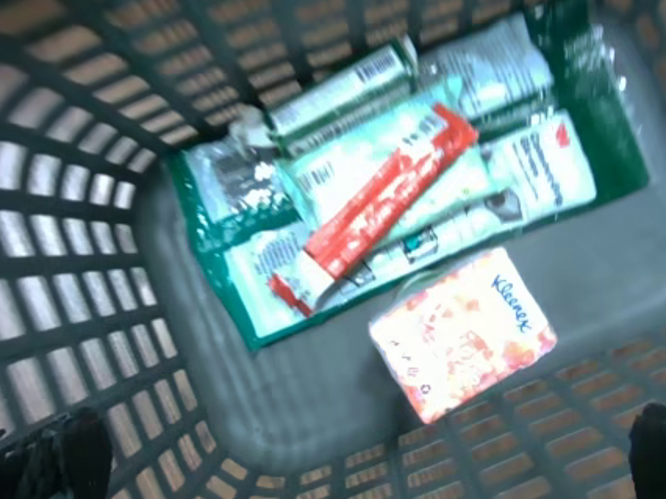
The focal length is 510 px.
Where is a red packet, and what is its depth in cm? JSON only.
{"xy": [443, 138], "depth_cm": 29.9}
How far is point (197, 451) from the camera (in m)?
0.300
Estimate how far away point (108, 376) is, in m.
0.255
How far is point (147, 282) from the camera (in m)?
0.317
